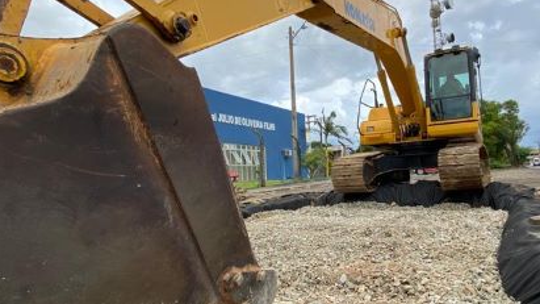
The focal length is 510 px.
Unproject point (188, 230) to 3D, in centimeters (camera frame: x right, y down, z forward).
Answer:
(-29, 29, 194)

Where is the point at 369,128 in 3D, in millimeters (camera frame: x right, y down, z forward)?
(1848, -436, 9245)

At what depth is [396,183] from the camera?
392 inches

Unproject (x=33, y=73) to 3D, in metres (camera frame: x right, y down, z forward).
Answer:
(-0.79, -0.27, 1.85)

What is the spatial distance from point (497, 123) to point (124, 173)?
36.9 metres

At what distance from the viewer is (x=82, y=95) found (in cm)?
175

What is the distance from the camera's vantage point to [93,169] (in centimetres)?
174

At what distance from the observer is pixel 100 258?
1698 mm

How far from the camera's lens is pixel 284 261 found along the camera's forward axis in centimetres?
411

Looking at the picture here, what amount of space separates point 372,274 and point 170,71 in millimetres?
1963

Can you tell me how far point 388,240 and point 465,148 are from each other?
374 cm

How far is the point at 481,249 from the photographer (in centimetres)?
402

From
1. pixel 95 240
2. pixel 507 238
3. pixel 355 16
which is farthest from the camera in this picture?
pixel 355 16

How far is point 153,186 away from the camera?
1.87 m

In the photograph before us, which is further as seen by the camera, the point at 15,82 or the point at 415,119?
the point at 415,119

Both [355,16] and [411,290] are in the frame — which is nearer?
[411,290]

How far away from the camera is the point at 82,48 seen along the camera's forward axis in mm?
1860

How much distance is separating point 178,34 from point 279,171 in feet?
121

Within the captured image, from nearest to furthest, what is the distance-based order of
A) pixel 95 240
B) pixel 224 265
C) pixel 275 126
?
pixel 95 240 → pixel 224 265 → pixel 275 126

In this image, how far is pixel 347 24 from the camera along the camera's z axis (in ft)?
18.1

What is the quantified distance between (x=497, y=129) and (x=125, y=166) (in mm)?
36739

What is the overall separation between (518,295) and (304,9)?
2.73 m

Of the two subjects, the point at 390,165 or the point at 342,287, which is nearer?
the point at 342,287
